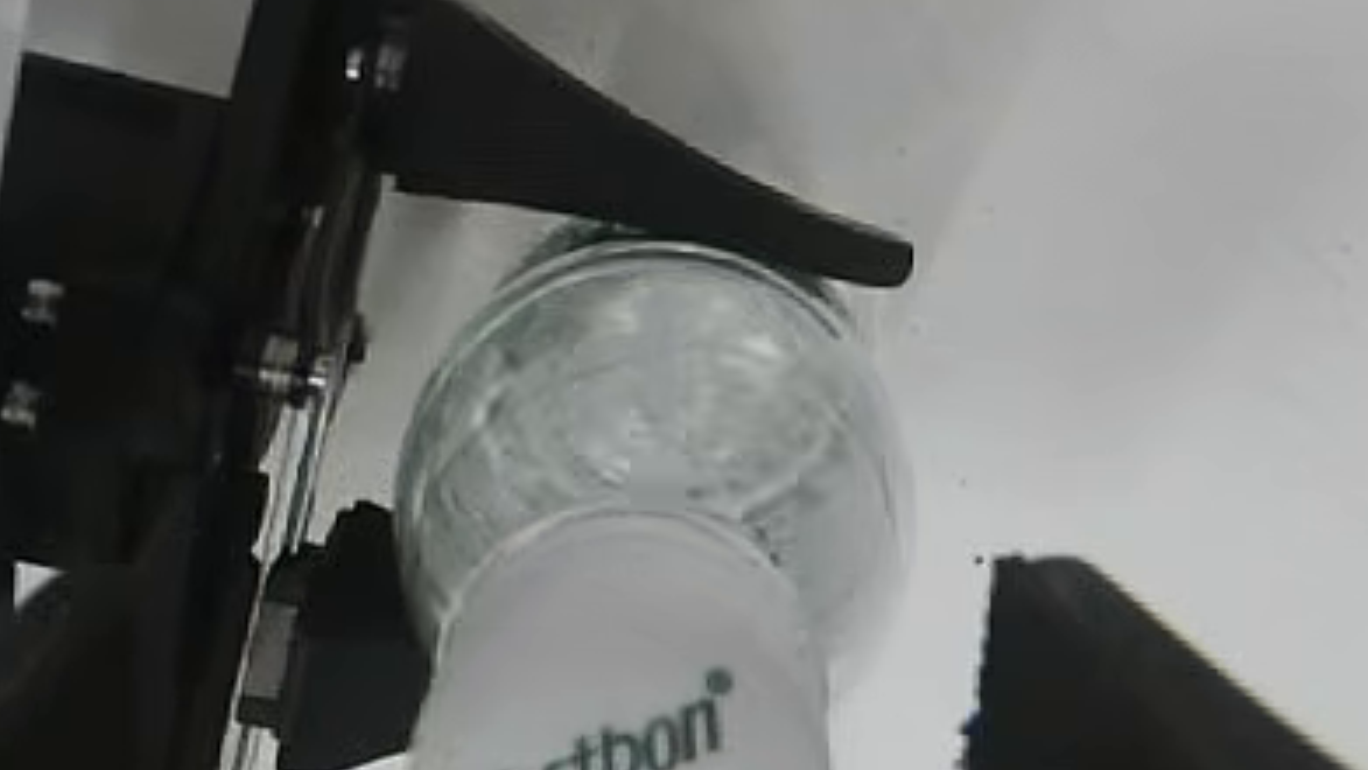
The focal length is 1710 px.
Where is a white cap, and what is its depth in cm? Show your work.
Position in the image: (617, 750)
Endpoints: (411, 754), (827, 754)
Size in the image = 827 - 411 = 416 px
Actual size: about 3.3 cm
Depth = focal length * actual size / size in the image = 1710 * 3.3 / 416 = 13.6 cm
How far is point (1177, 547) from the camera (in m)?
0.32
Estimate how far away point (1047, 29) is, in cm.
30.5
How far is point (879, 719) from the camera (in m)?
0.33
